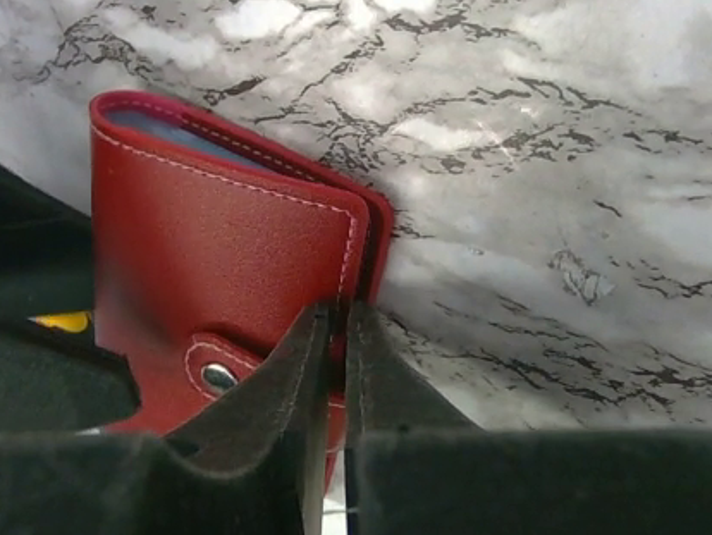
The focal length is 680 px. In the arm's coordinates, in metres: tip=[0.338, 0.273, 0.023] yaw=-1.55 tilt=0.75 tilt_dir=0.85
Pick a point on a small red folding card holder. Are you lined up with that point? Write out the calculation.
Small red folding card holder: pixel (226, 233)
Spot straight below the gripper: (370, 299)
Error right in the image ≈ -0.020 m
Error up in the image ≈ 0.020 m
Image right, in the arm's axes = (cos(yaw), sin(yaw)) = (cos(-1.55), sin(-1.55)) = (0.021, -1.000)
Image up, in the arm's axes = (-sin(yaw), cos(yaw)) = (1.000, 0.021)
Move = error right × image right + error up × image up = -0.020 × (0.021, -1.000) + 0.020 × (1.000, 0.021) = (0.020, 0.020) m
Goal = tip + move = (0.338, 0.273) + (0.020, 0.020) = (0.358, 0.293) m
Distance to move = √(0.020² + 0.020²) = 0.028 m
Lined up (within 0.02 m)? 0.028 ≥ 0.02, so no
